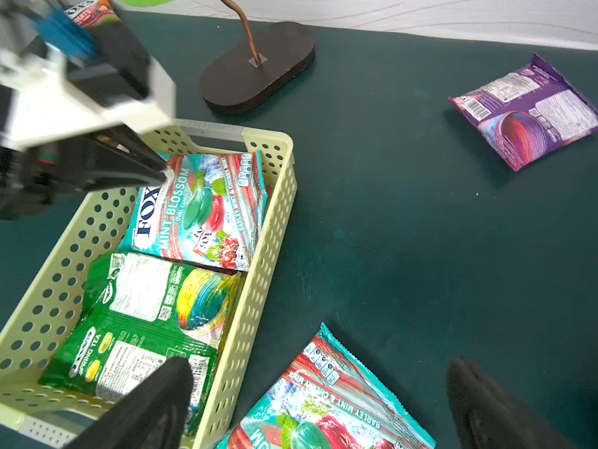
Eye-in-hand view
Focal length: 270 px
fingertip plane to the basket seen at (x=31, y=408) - 7 cm
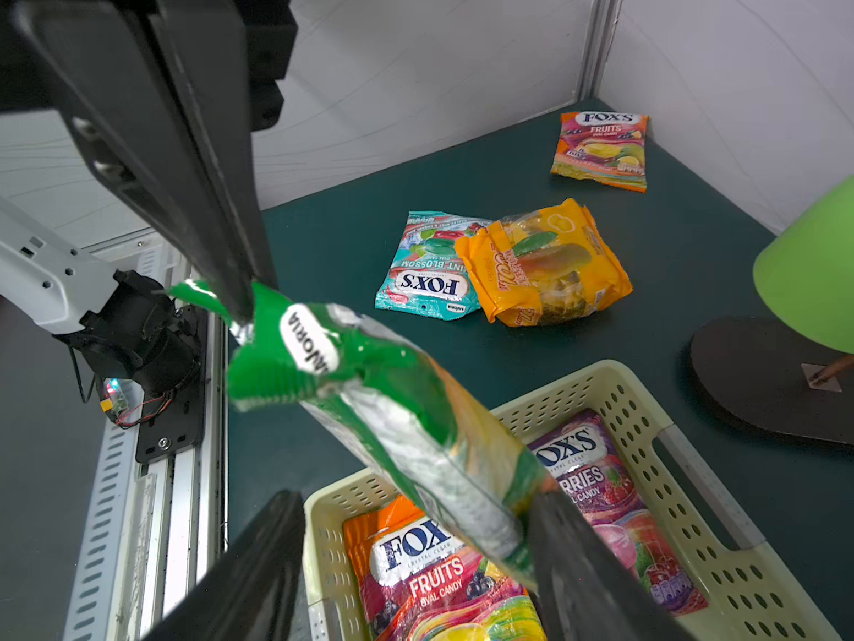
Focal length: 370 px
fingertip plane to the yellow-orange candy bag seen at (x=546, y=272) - 34 cm
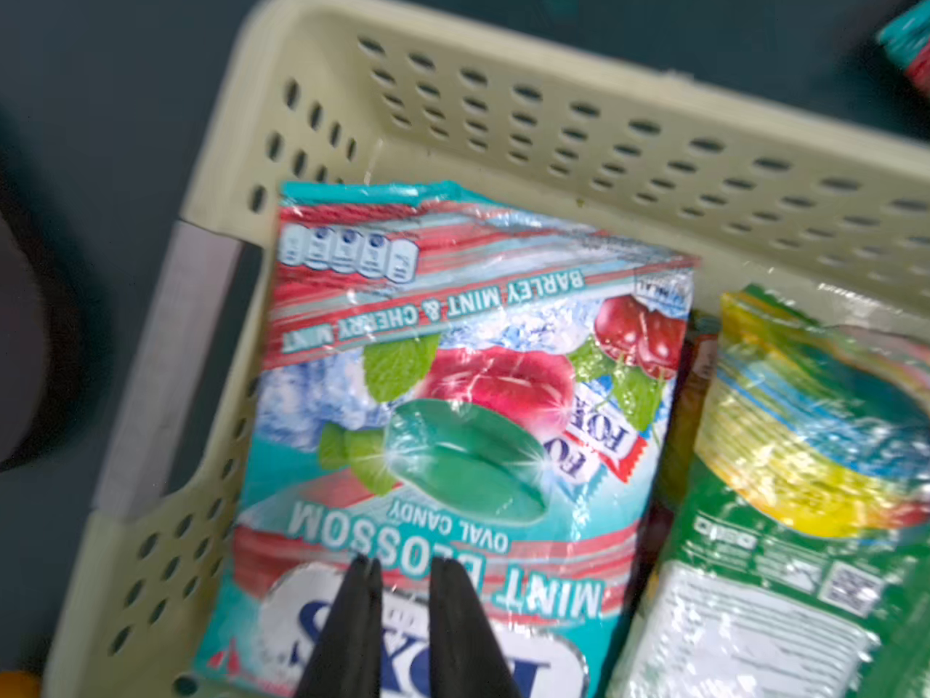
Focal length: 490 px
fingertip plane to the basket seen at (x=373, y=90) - 11 cm
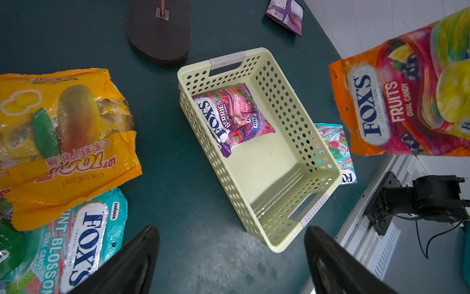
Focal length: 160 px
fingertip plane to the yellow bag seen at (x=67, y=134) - 12 cm
